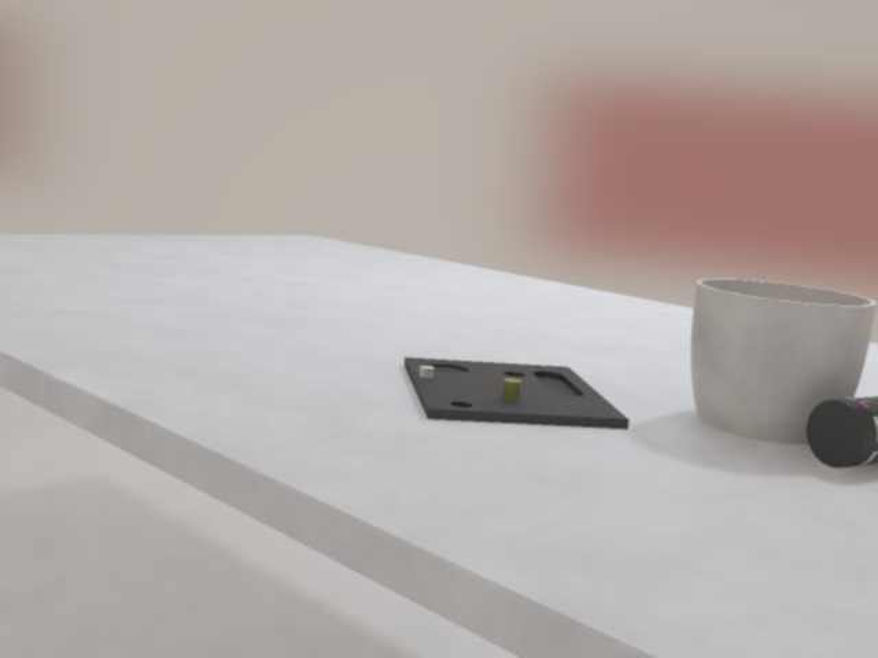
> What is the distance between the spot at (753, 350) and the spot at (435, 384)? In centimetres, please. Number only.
25.1
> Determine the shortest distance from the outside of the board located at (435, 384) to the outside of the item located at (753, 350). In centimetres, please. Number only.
6.8
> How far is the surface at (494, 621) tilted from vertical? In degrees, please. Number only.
0
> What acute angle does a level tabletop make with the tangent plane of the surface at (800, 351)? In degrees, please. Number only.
87
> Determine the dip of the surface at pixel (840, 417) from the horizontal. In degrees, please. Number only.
90
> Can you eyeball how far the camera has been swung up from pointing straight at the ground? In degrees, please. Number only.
80
